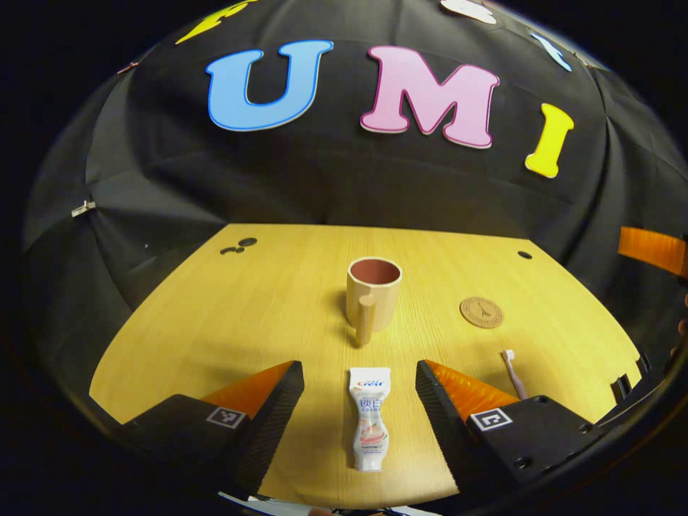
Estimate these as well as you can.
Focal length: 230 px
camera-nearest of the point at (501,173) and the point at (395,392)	the point at (395,392)
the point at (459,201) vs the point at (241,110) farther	the point at (459,201)
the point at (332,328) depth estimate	34.5 centimeters
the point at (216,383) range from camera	23.3 centimeters
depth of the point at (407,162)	53.2 centimeters
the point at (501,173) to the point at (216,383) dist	84.1 centimeters
